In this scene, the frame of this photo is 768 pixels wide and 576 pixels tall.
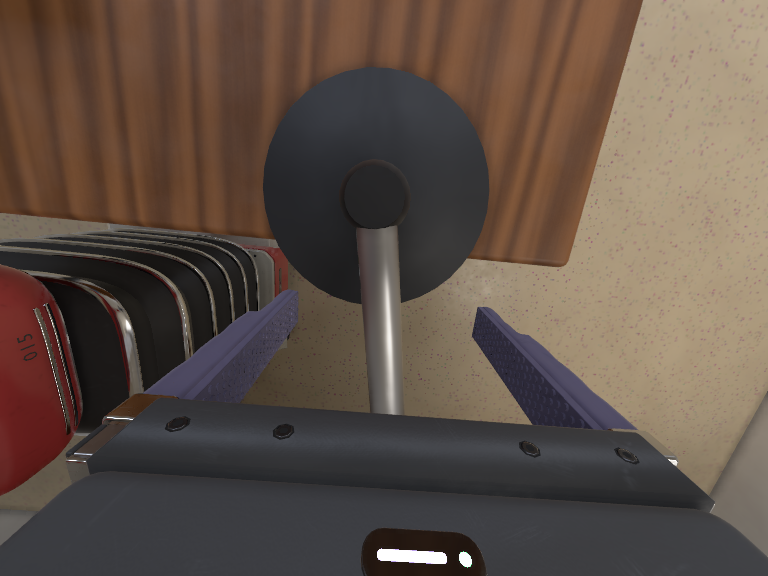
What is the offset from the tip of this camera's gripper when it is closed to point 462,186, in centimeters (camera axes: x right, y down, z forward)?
(7.6, -12.1, 7.7)

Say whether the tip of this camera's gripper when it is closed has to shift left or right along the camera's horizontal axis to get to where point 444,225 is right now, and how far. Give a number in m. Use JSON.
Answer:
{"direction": "right", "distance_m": 0.059}

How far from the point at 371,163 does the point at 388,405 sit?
0.205 meters

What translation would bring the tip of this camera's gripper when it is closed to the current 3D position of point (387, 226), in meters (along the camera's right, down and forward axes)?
(0.000, -0.065, 0.007)

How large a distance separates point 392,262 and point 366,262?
0.021 meters

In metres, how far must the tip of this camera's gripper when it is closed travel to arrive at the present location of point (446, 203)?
0.141

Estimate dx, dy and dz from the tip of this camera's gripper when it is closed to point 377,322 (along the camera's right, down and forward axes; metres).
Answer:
(-0.008, 0.010, 0.028)

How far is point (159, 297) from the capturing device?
1.781 ft

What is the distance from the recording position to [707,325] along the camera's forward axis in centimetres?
122.8

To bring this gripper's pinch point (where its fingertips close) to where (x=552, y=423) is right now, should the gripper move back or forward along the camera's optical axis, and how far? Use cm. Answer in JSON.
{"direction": "back", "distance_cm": 9.5}

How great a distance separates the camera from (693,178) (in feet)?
3.470

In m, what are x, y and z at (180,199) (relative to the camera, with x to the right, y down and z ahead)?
(-0.217, -0.095, 0.303)

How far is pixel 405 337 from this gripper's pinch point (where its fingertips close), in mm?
1047

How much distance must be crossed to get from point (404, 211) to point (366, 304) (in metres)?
0.081

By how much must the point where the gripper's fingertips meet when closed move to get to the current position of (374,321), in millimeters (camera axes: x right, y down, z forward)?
(-10, 9, 29)

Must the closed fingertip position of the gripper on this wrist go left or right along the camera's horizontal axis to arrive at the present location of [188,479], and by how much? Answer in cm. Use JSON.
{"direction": "left", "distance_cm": 3.9}

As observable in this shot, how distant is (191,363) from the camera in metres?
0.106

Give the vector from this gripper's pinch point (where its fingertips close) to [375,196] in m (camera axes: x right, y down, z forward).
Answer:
(-0.009, -0.085, -0.001)

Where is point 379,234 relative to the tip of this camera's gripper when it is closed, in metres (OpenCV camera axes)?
(-0.006, -0.059, 0.008)

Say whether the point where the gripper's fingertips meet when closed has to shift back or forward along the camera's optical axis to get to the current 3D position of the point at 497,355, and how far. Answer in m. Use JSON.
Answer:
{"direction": "back", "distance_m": 0.042}
